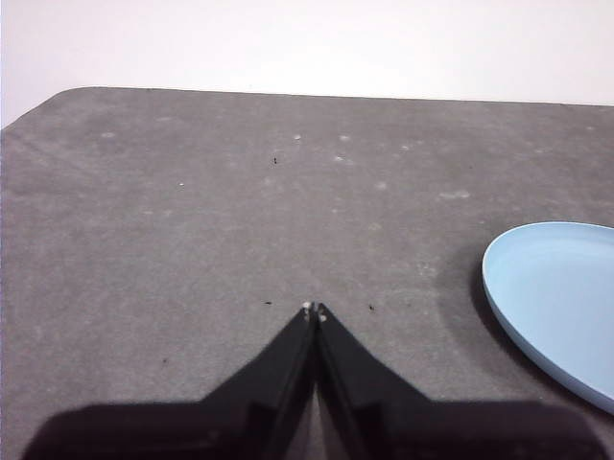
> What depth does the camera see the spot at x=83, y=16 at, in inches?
25.5 inches.
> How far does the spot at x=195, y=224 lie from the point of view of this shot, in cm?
38.0 centimeters.
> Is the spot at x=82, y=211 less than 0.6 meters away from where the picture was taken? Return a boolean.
True
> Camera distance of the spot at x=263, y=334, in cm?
27.8 centimeters.
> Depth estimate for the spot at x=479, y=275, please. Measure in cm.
34.5 centimeters.
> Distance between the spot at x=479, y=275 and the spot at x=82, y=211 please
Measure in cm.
34.2 centimeters.
